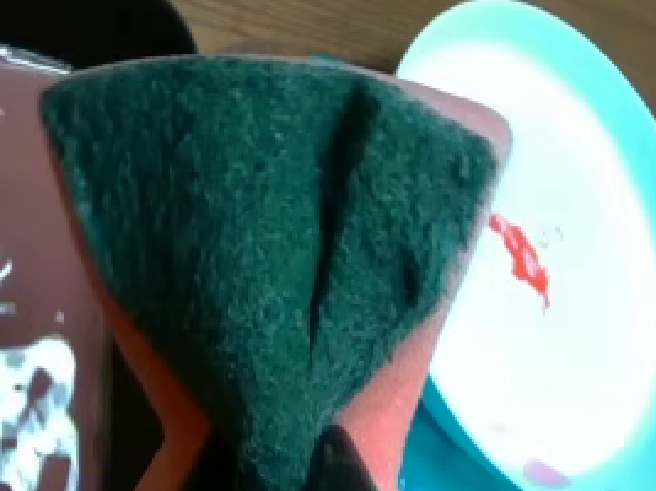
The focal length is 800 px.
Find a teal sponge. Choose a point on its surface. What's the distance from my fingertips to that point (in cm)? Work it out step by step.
Where the fingertips would meet: pixel (264, 466), depth: about 9.5 cm
Teal sponge: pixel (278, 190), depth: about 8.9 cm
Ahead = object depth - fingertip depth = 8.9 - 9.5 = -0.6 cm
Right of the fingertips: about 0.2 cm
Down from the fingertips: about -3.3 cm
Straight-line distance = sqrt(ahead^2 + right^2 + down^2) = sqrt((-0.6)^2 + 0.2^2 + (-3.3)^2) = 3.4 cm
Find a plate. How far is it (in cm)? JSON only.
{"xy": [573, 369], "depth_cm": 29.2}
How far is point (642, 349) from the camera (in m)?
0.316
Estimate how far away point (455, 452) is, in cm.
25.5
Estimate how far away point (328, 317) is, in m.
0.087
